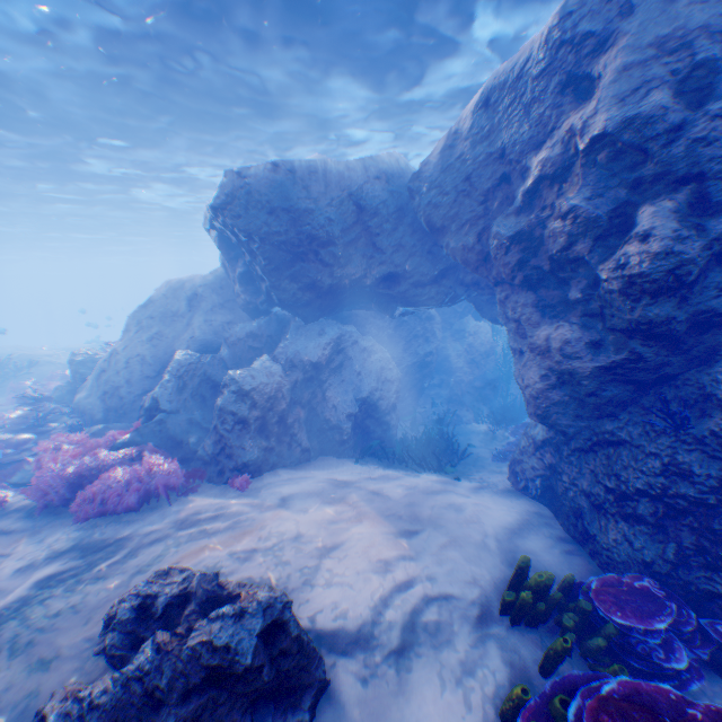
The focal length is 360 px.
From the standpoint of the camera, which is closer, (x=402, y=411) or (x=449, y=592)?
(x=449, y=592)

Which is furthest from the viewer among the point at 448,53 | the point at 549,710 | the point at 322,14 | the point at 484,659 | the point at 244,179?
the point at 448,53

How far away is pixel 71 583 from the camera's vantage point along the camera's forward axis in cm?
473

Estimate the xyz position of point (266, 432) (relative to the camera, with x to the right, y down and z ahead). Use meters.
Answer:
(-2.23, 1.69, 8.54)

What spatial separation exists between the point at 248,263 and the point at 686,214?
8891 mm

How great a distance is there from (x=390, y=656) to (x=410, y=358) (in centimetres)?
1018

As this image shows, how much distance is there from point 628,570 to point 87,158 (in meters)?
25.1

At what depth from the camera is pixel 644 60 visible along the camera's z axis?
4590mm

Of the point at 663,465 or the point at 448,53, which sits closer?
the point at 663,465

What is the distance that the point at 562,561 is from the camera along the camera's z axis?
541 centimetres

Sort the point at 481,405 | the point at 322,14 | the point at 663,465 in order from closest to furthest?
the point at 663,465 < the point at 322,14 < the point at 481,405

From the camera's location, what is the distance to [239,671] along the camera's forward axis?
280 cm

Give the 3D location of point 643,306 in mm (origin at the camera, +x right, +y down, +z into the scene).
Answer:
(3663, -709, 4680)

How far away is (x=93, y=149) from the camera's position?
1686 cm

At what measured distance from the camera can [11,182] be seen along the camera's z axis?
67.5 ft

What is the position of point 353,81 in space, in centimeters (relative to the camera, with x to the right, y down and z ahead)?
(-26, -975, 1260)

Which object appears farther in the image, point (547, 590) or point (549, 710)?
point (547, 590)

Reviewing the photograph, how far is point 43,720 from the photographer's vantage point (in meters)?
2.61

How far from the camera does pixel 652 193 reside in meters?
4.72

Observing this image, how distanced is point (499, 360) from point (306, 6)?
14.7m

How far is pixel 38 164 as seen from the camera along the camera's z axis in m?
18.2

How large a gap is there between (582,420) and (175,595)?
635cm

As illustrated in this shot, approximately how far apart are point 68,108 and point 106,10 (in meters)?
6.27
